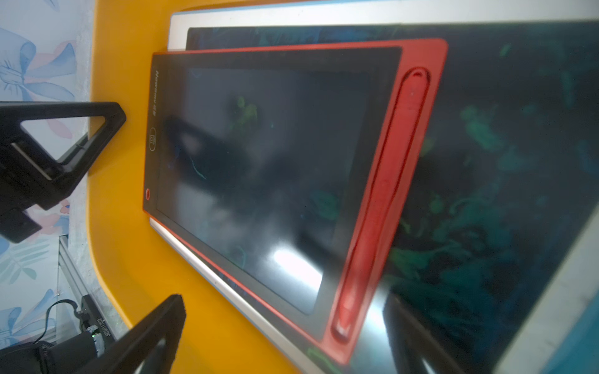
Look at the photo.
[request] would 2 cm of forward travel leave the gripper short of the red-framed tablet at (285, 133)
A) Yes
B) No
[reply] A)
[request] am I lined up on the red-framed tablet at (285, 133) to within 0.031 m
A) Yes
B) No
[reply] B)
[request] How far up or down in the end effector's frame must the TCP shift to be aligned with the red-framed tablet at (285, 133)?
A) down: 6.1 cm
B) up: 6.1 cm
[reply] B)
